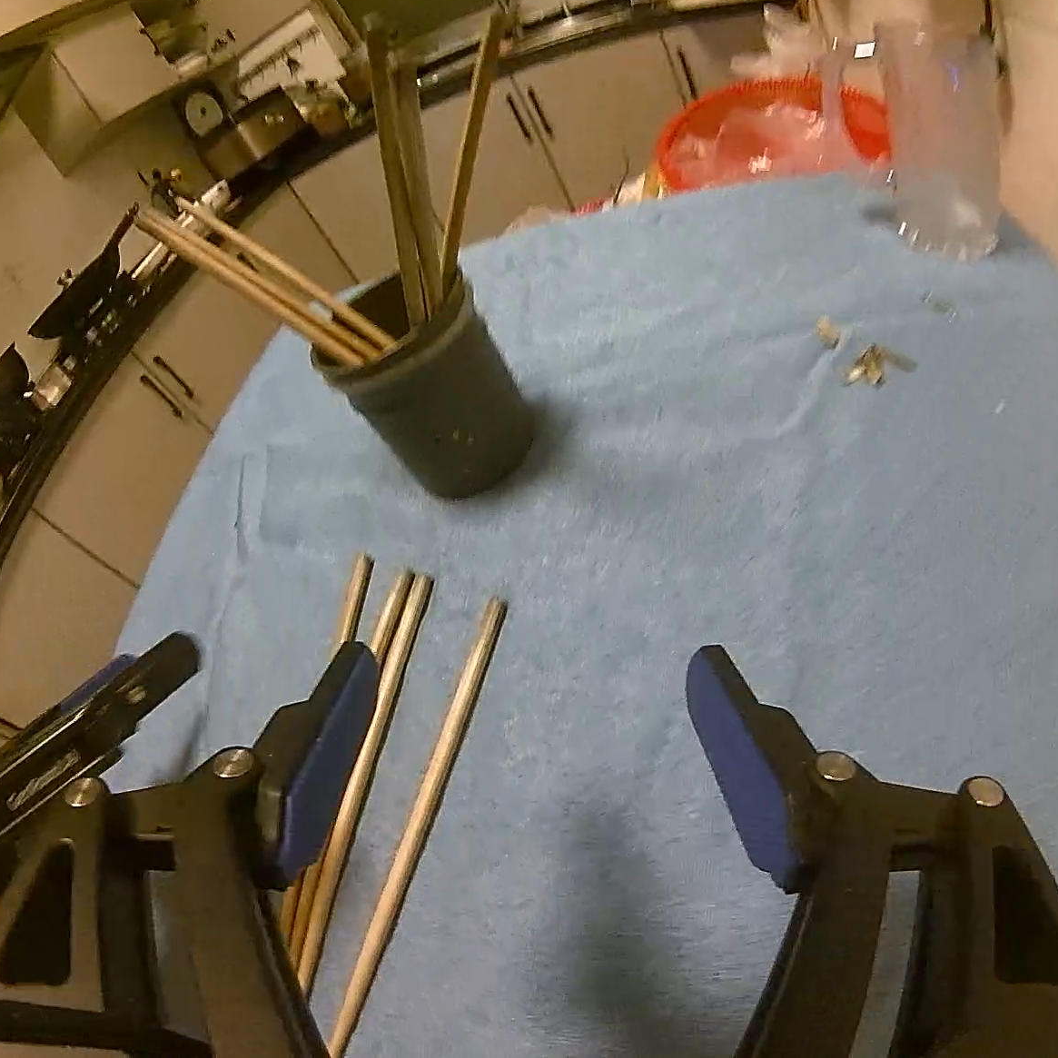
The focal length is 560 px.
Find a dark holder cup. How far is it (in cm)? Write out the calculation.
Position in the image: (447, 404)
Edges: (378, 433), (488, 332)
Apparent size = √((488 − 378)² + (433 − 332)²) = 149 px
Physical size ≈ 7.0 cm
Depth = focal length × physical size / apparent size = 560 × 7.0 / 149 = 26.3 cm
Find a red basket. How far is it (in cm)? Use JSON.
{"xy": [865, 117], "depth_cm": 50.5}
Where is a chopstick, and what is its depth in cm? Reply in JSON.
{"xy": [431, 789], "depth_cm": 20.2}
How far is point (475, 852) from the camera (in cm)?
18.4
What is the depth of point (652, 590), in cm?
22.2
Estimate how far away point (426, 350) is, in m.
0.224
